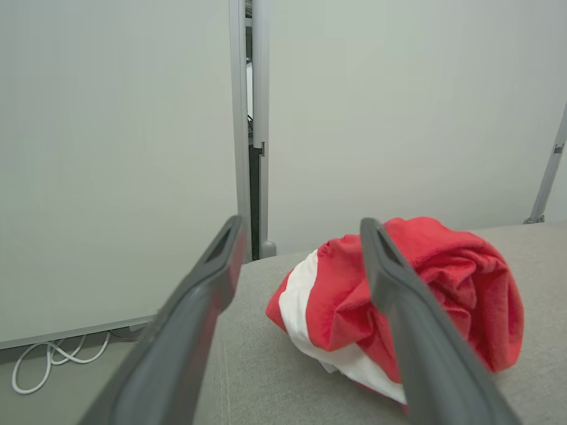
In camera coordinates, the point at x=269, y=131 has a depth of 66 centimeters.
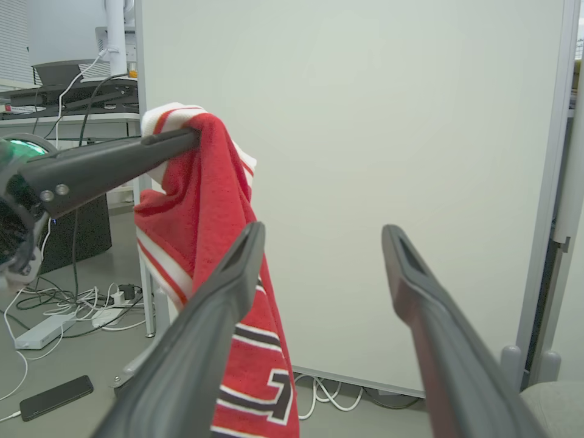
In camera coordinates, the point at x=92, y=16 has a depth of 114 centimeters.
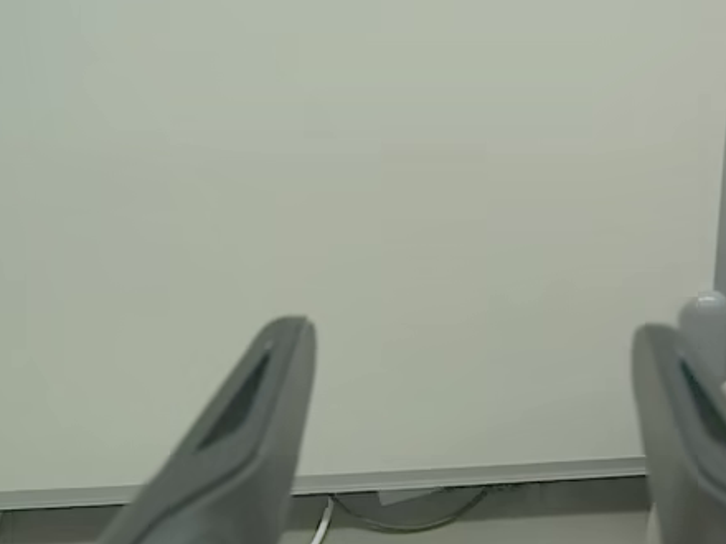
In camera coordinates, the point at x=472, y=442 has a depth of 70 centimeters.
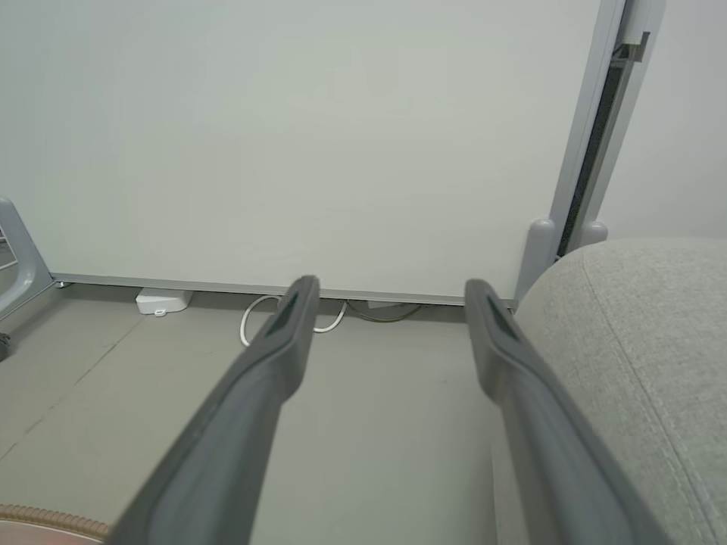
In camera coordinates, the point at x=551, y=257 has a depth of 61 centimeters.
